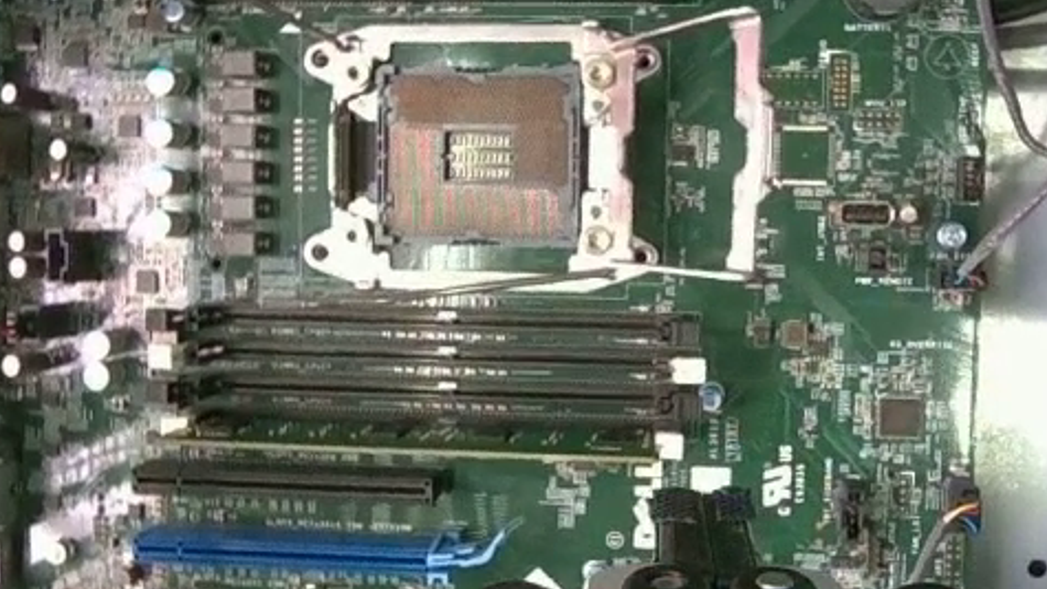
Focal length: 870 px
the empty processor socket physical width: 5.7 centimetres
point-to-point distance the motherboard at column 834, row 268–the empty processor socket at column 479, row 148: 10.7 centimetres
